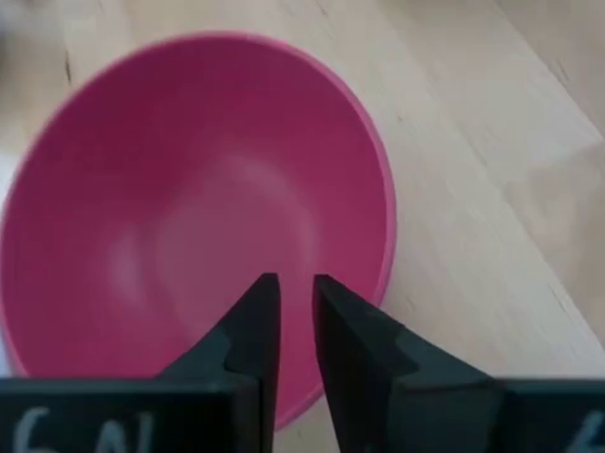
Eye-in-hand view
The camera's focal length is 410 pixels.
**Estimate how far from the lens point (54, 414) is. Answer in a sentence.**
That's 33 mm.

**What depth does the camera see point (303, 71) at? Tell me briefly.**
About 148 mm from the camera.

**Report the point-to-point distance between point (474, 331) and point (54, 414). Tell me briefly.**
About 172 mm apart.

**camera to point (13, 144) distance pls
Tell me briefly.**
257 mm or so.

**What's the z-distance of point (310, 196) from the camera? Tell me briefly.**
Close to 189 mm.

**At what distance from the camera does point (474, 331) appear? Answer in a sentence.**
It's about 176 mm away.

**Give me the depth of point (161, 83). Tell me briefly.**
Somewhere near 170 mm.

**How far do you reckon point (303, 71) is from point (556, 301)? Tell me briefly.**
About 137 mm.

